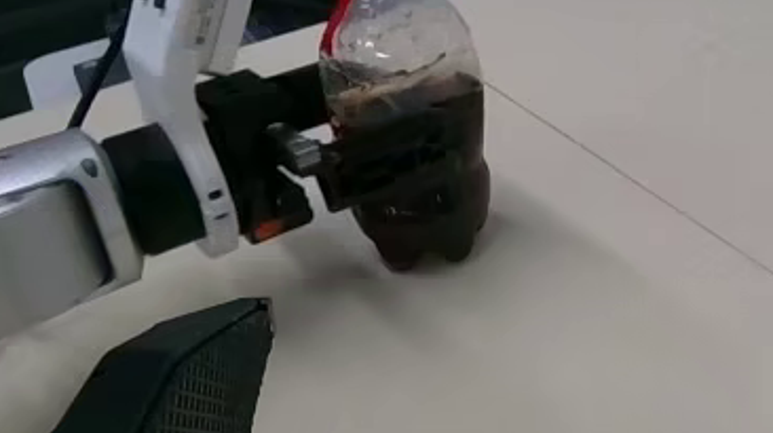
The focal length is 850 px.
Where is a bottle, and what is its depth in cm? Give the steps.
Position in the image: (398, 49)
Edges: (327, 103), (479, 66)
Apparent size = sqrt((479 - 327)**2 + (103 - 66)**2) = 156 px
Real size ~ 6.2 cm
Depth = focal length * real size / apparent size = 850 * 6.2 / 156 = 33.8 cm
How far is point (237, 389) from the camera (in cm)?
9.0
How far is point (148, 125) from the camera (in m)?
0.296
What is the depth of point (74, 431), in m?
0.067
